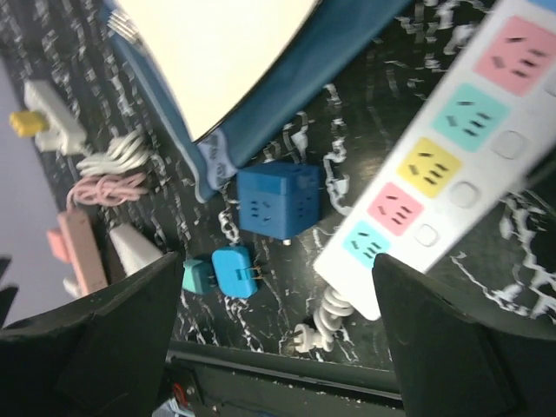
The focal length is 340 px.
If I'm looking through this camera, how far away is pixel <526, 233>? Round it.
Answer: The camera is 25 centimetres from pixel <526, 233>.
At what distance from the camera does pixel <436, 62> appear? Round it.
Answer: The depth is 25 centimetres.
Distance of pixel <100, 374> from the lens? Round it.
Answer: Roughly 8 centimetres.
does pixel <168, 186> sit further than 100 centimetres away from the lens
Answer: Nope.
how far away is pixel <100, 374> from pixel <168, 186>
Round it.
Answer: 43 centimetres
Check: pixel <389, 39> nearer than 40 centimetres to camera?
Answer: Yep.
